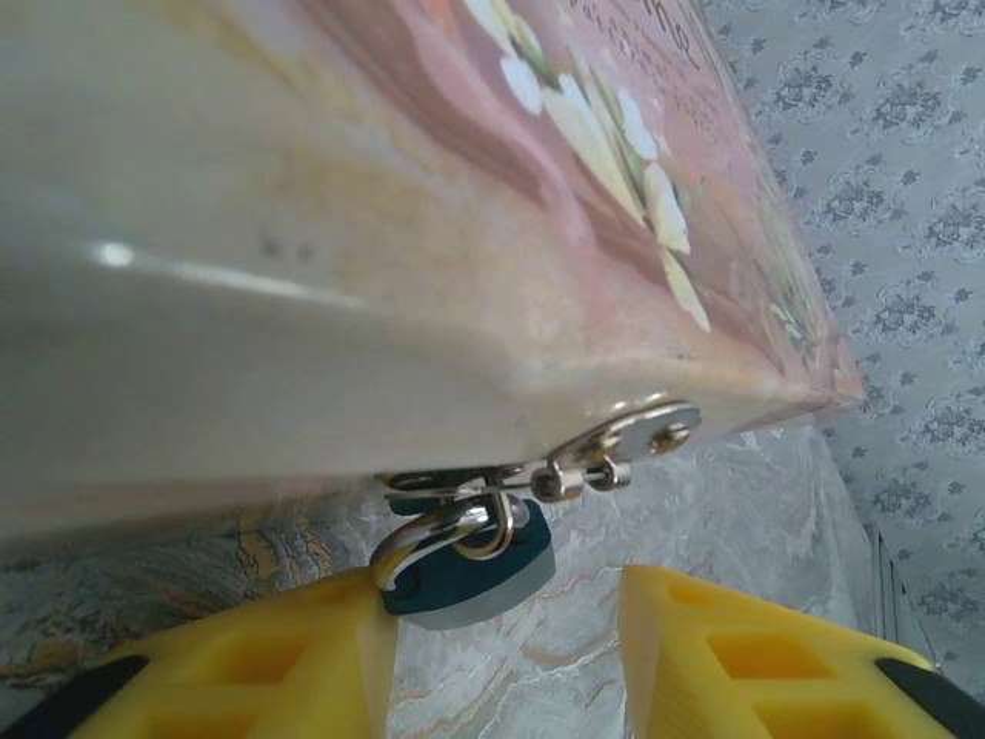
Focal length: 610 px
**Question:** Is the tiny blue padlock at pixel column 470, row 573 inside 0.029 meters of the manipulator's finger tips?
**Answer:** Yes

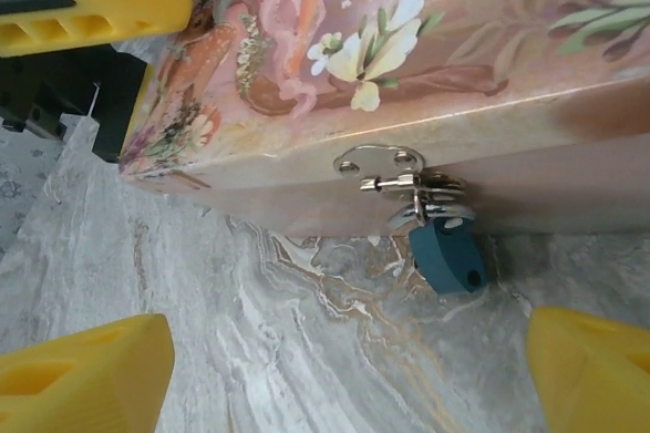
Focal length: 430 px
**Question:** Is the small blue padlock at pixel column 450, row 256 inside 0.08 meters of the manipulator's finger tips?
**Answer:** Yes

